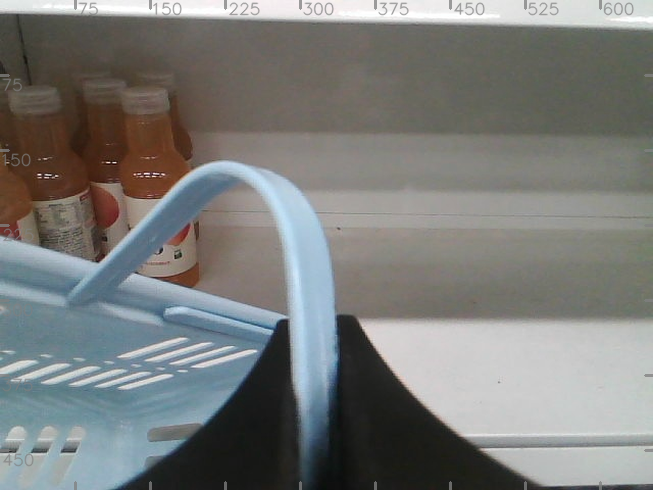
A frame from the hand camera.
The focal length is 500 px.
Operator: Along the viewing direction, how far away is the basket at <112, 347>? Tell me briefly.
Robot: About 18.5 centimeters.
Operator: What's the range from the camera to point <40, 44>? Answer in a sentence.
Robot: I'd estimate 58.3 centimeters.
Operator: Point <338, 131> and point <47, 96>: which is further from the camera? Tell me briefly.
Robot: Point <338, 131>.
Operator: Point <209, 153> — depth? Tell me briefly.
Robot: Maybe 64.5 centimeters.
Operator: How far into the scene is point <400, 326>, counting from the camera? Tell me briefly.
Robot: Approximately 47.0 centimeters.
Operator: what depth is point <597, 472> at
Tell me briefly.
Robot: Maybe 37.3 centimeters.
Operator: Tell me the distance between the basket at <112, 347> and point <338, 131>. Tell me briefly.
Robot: ~48.3 centimeters
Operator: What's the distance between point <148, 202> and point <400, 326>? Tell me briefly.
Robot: About 25.7 centimeters.
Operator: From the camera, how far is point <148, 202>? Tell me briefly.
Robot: 45.7 centimeters or so.
